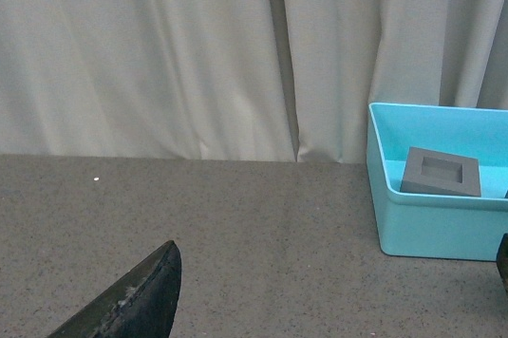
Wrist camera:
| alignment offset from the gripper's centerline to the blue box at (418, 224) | right by 13 centimetres, then down by 19 centimetres |
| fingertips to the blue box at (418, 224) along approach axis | 27 centimetres |
